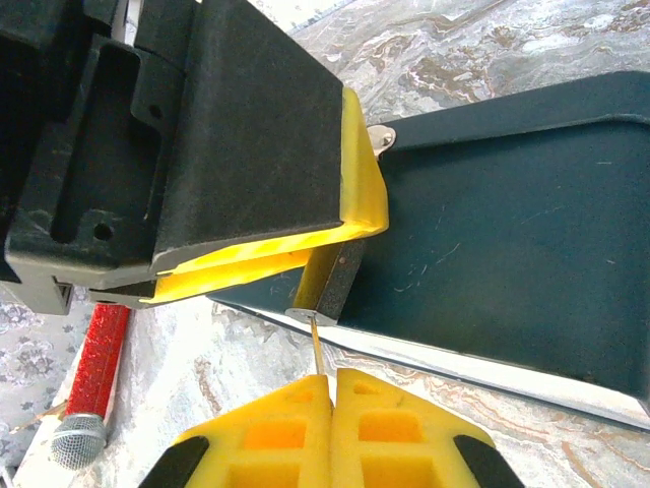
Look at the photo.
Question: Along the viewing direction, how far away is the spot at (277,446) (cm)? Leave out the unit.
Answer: 7.2

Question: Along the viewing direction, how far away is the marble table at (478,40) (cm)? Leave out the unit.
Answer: 33.3

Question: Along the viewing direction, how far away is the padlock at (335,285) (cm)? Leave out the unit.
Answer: 10.9

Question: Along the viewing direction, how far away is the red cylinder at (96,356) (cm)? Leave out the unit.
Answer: 45.2

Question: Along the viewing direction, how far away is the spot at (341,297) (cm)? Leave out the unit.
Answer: 11.1

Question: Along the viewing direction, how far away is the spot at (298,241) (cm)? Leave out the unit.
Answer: 8.8

